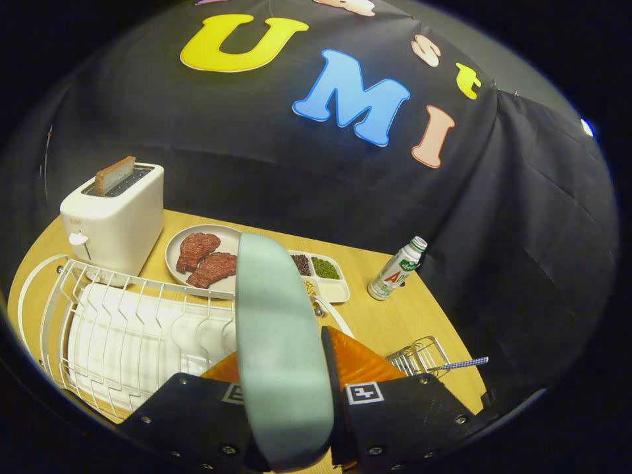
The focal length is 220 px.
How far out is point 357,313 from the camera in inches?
17.10

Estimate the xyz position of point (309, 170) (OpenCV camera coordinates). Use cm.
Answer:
(-1.9, -22.9, 61.7)

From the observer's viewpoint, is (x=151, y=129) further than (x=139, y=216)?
Yes

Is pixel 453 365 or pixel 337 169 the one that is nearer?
pixel 453 365

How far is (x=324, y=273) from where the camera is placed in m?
0.49

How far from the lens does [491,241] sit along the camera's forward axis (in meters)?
0.70

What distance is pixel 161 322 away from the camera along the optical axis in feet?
0.75

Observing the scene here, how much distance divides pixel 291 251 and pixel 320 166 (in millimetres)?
308

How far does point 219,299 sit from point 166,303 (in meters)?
0.09

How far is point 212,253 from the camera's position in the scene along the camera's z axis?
1.312 feet

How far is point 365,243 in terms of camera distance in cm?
86.3

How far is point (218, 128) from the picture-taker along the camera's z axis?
448 mm

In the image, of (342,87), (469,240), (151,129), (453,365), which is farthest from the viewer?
(469,240)

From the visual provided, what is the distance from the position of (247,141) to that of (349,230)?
19.93 inches

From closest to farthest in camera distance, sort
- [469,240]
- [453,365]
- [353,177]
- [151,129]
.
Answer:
[453,365]
[151,129]
[353,177]
[469,240]

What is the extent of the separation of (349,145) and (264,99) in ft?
0.99

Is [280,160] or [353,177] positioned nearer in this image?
[280,160]

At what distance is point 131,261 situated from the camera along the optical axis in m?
0.23

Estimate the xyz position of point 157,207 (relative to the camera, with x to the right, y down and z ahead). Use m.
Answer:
(-0.293, -0.068, 0.318)

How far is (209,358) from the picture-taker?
8.69 inches

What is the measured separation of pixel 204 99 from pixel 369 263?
71.3 centimetres

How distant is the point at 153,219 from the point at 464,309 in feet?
3.68

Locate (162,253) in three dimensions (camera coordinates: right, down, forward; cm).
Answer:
(-30.5, 3.5, 34.9)
